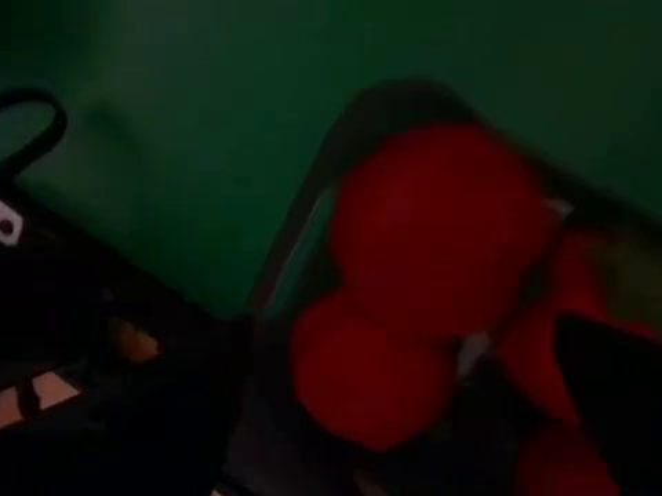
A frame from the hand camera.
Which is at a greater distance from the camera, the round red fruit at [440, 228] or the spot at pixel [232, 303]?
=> spot at pixel [232, 303]
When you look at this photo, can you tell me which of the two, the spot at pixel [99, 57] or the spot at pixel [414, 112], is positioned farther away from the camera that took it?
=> spot at pixel [99, 57]
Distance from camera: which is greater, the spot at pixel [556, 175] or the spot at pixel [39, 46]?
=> spot at pixel [39, 46]
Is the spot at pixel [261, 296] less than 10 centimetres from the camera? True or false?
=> false
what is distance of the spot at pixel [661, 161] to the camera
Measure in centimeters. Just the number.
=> 17.2
